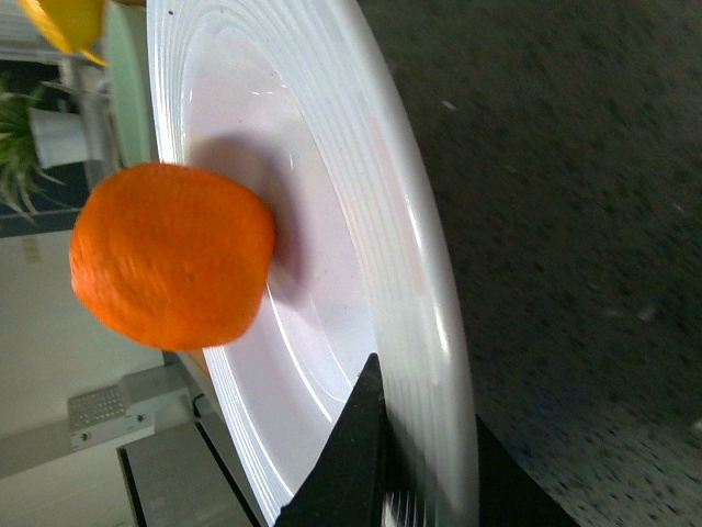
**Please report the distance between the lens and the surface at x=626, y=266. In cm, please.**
11.7

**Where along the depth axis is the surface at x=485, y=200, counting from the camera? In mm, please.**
154

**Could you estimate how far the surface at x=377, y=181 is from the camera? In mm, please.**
62

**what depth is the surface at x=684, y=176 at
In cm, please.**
10.3

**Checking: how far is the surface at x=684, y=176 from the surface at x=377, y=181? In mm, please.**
87

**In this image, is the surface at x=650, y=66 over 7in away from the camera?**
No.

